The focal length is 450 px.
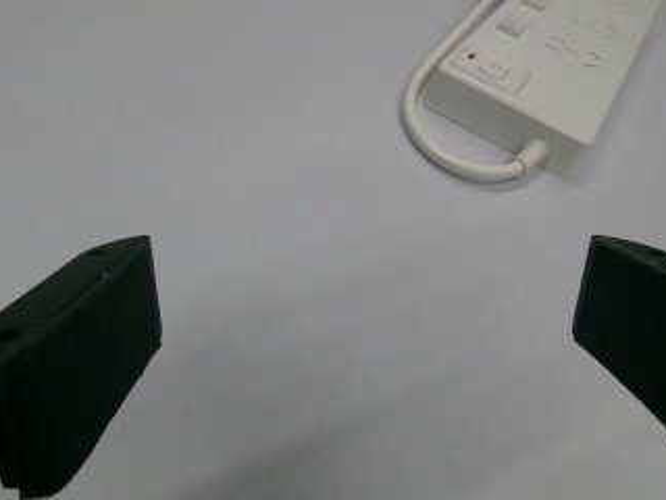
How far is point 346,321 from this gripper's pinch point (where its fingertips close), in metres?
0.063

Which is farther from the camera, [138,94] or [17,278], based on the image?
[138,94]

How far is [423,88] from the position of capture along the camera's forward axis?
0.853ft

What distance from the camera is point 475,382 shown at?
16.2 centimetres

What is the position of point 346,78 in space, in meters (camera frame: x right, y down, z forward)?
(0.008, -0.097, 0.256)

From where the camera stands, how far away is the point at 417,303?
0.177 metres

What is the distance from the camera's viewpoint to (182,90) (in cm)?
23.0

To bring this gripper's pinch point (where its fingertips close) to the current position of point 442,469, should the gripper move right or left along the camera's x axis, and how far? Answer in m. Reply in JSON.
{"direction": "right", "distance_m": 0.024}

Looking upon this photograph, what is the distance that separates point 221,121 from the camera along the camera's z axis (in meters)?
0.220

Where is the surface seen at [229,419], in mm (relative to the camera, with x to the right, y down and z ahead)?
(-33, 54, 143)

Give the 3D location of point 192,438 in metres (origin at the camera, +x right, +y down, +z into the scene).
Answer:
(-0.043, 0.058, 0.139)

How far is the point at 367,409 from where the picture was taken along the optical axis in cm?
15.1

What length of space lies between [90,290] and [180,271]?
0.100 meters

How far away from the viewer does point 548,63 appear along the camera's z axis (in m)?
0.247

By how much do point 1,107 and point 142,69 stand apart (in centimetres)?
6.6

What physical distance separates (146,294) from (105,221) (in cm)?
10.8

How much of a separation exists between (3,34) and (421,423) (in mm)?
277

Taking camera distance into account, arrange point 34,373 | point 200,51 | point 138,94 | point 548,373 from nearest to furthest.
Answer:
point 34,373
point 548,373
point 138,94
point 200,51

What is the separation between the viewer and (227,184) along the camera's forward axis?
0.649ft

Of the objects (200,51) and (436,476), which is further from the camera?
(200,51)

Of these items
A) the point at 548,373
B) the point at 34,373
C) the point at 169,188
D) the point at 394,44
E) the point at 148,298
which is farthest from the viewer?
the point at 394,44

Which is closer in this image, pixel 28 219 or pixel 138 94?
pixel 28 219

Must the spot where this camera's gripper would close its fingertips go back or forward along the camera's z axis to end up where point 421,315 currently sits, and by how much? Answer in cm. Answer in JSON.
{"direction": "forward", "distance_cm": 6.3}

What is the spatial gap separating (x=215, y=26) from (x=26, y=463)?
26.4 cm

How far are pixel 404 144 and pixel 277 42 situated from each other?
0.344 feet

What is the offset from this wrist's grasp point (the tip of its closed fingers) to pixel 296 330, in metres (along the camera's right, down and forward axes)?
(-0.024, 0.027, 0.053)

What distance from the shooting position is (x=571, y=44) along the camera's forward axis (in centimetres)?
26.3
